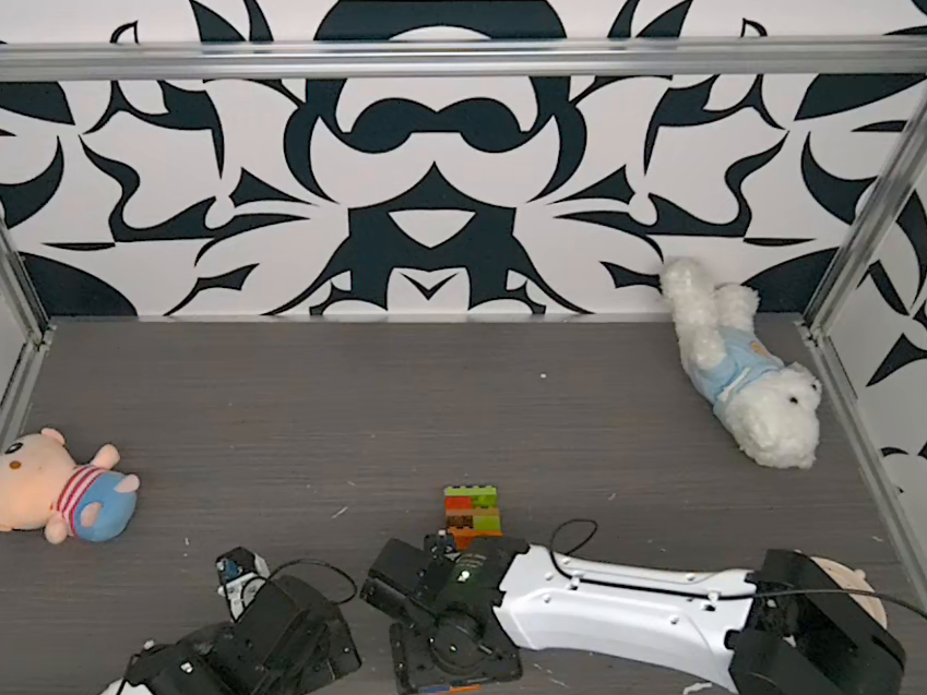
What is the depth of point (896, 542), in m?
1.041
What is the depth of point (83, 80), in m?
0.980
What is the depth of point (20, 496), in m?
0.948
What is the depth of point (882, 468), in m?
1.131
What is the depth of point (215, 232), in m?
1.144
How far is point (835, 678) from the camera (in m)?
0.499
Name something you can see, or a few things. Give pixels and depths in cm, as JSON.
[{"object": "white plush dog blue shirt", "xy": [769, 402], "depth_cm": 102.0}, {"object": "pink plush pig toy", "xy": [30, 480], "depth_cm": 94.9}]
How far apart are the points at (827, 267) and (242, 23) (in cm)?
87.9
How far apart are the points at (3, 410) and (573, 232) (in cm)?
85.2
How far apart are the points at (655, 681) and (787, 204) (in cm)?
67.3
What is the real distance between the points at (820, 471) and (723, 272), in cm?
32.0
